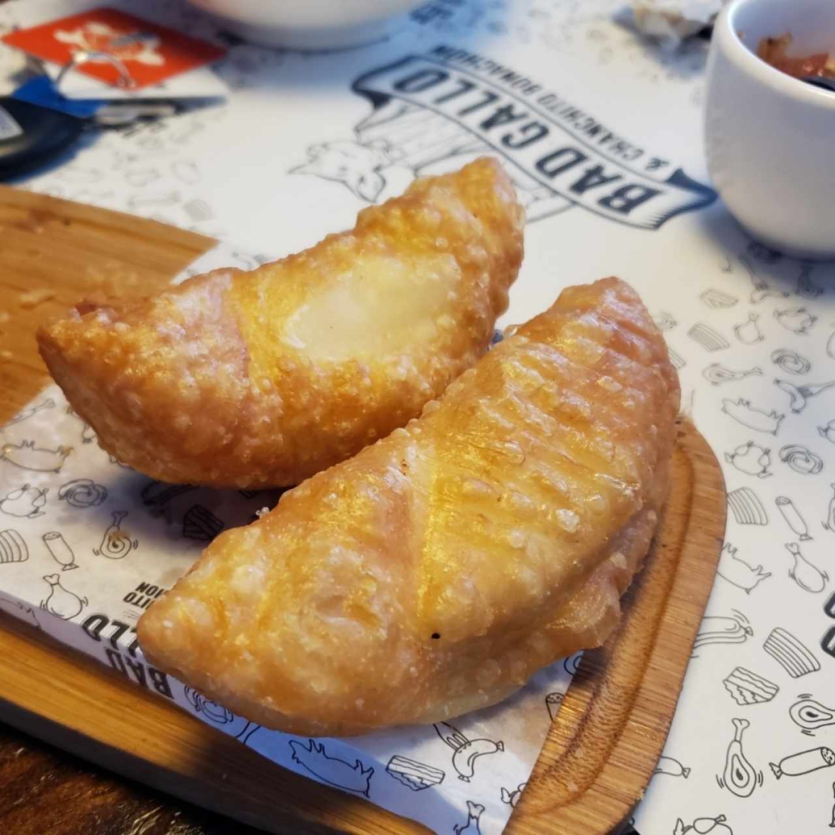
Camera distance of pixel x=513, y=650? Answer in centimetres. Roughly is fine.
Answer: 32 centimeters
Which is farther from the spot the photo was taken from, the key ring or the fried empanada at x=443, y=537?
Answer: The key ring
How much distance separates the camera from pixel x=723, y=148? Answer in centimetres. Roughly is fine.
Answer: 46 centimeters
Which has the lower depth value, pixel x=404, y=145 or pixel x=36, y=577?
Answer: Pixel x=36, y=577
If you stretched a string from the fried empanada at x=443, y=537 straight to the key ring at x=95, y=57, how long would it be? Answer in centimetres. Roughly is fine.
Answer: 31 centimeters
